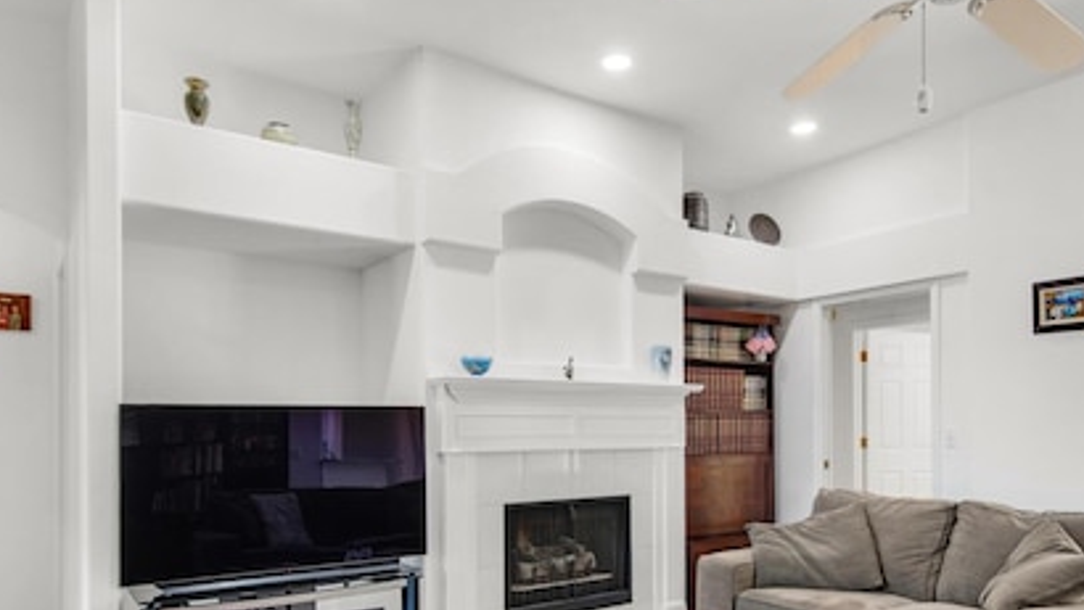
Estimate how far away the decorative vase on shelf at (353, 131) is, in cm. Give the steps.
Edges: (353, 99), (353, 156)
True span ≈ 30.0 cm
Span in pixels = 156 − 99 = 57 px
Focal length ≈ 810 px
Distance from the camera = focal length × true span ÷ span in pixels = 810 × 30.0 ÷ 57 = 426.3 cm
